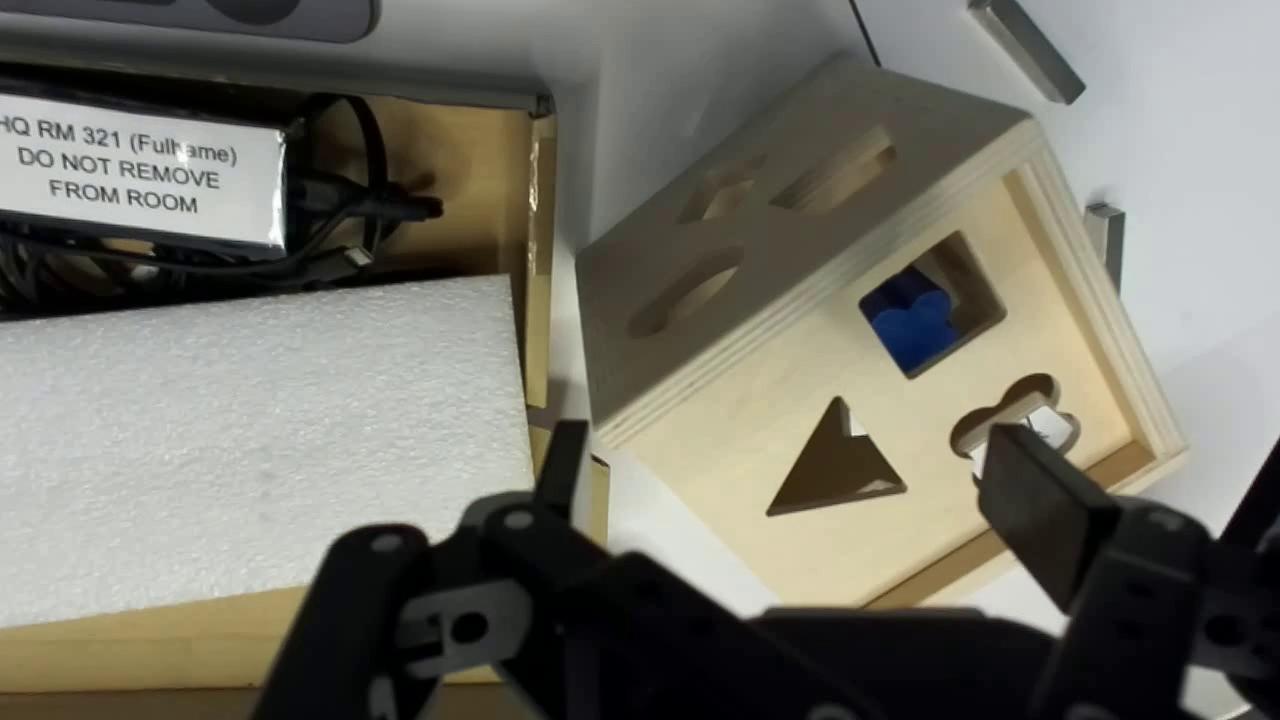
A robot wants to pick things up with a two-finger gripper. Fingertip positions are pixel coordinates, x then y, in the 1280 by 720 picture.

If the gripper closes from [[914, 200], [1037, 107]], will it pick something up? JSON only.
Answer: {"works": false, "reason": "finger_hits_object"}

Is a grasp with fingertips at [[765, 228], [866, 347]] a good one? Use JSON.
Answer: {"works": true}

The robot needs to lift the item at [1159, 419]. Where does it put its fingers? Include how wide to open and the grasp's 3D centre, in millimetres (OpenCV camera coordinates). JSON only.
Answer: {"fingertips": [[1035, 327], [1131, 245]], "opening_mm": 36, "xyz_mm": [135, -24, 227]}

